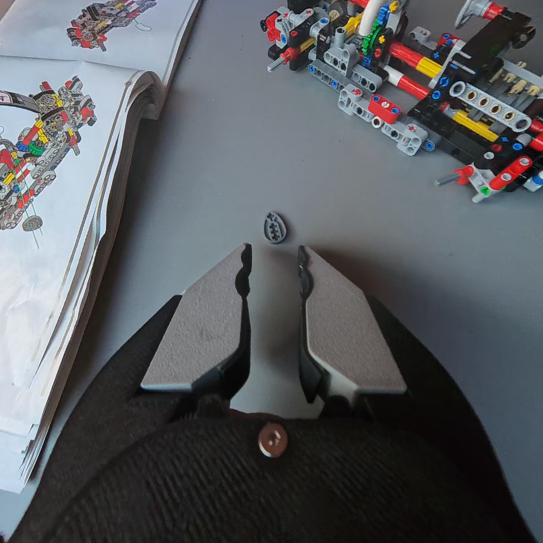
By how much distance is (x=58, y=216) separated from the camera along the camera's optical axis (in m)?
0.159

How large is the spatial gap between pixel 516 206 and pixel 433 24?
0.602 ft

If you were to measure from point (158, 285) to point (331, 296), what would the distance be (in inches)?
4.68

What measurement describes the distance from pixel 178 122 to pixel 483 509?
0.253 metres

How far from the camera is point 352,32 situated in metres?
0.182

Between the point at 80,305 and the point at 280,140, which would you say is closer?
the point at 80,305

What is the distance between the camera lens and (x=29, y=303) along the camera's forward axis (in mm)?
148

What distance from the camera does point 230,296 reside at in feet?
0.307

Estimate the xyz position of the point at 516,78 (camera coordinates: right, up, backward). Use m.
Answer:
(0.153, 0.120, -0.147)

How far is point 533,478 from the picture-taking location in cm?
11.9

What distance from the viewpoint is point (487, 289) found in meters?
0.146

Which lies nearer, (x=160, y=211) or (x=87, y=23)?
(x=160, y=211)

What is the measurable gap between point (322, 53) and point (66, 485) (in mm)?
266

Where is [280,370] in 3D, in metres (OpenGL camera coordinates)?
(0.006, -0.058, -0.142)

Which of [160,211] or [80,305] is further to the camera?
[160,211]

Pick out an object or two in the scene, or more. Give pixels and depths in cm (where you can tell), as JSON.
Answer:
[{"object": "open instruction booklet", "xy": [64, 199], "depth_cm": 16.1}, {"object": "grey desk", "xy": [205, 174], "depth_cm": 18.4}, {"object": "model", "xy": [426, 83]}]

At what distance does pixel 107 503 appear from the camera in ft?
0.140

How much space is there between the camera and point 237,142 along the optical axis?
19.0cm
